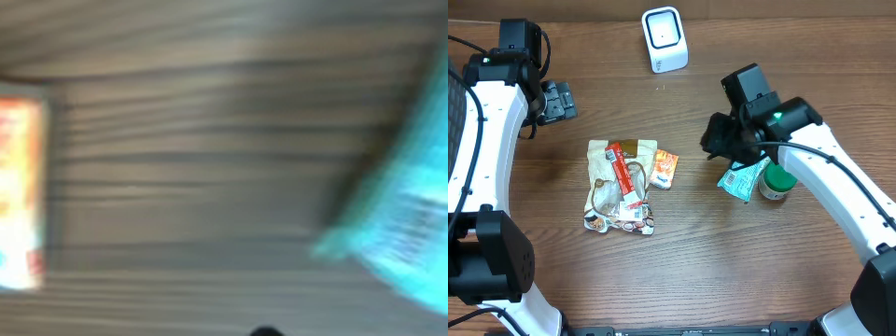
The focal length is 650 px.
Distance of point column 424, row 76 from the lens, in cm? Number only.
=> 21.2
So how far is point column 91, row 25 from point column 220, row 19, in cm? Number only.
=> 4.8
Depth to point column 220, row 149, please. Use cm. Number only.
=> 23.2
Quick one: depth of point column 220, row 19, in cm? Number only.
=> 22.0
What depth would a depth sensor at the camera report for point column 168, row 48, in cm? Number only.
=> 22.6
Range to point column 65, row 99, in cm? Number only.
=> 23.9
